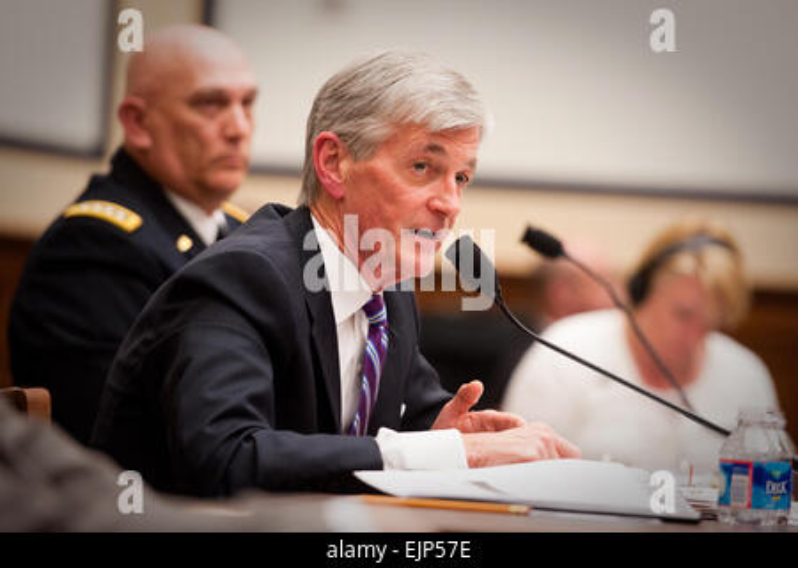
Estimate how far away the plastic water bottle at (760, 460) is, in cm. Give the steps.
Endpoints: (757, 408), (752, 525)
Actual span ~ 10.6 cm
Span in the image = sqrt((757 - 752)**2 + (525 - 408)**2) = 117 px
Focal length ~ 4150 px
Distance = focal length * actual span / span in the image = 4150 * 10.6 / 117 = 376.0 cm
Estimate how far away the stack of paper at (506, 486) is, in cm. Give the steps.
Endpoints: (354, 473), (684, 499)
Actual span ~ 29.9 cm
Span in the image = sqrt((684 - 354)**2 + (499 - 473)**2) = 331 px
Distance = focal length * actual span / span in the image = 4150 * 29.9 / 331 = 374.9 cm
